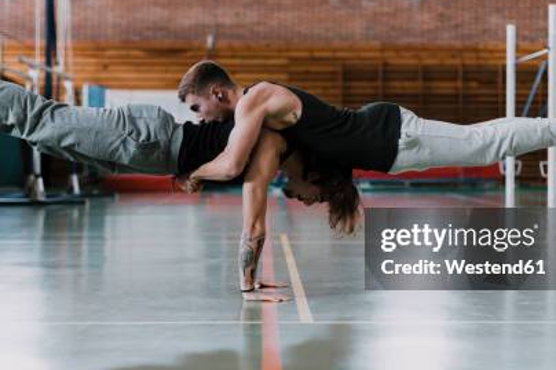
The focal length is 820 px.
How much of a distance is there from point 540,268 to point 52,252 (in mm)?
2492

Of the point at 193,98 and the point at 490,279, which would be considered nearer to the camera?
the point at 193,98

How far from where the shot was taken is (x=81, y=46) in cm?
1374

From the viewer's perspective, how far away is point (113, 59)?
45.2 ft

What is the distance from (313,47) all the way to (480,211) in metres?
7.35

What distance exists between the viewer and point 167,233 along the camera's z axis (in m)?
5.63

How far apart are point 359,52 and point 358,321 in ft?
38.6

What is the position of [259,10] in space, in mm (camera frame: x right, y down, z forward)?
(-316, -2976, 13899)

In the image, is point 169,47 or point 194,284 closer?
point 194,284

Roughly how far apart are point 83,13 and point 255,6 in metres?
2.91

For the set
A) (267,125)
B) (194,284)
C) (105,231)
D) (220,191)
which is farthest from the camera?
(220,191)

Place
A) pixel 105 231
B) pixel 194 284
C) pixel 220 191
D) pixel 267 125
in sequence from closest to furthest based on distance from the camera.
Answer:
pixel 267 125, pixel 194 284, pixel 105 231, pixel 220 191

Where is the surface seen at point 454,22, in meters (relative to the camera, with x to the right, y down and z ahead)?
(3.02, -2.77, 13.90)

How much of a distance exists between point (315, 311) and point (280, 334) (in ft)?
1.31

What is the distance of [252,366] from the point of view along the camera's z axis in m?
2.01

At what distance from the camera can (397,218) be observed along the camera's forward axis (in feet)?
22.9

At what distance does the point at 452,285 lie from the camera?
129 inches

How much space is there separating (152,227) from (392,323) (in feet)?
12.4

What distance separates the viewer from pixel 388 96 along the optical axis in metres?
14.0

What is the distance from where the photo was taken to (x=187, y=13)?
45.6 ft

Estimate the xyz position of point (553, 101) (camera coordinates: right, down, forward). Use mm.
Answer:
(2096, -637, 6196)

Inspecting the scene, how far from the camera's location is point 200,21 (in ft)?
45.6

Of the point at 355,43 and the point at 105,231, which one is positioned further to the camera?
the point at 355,43
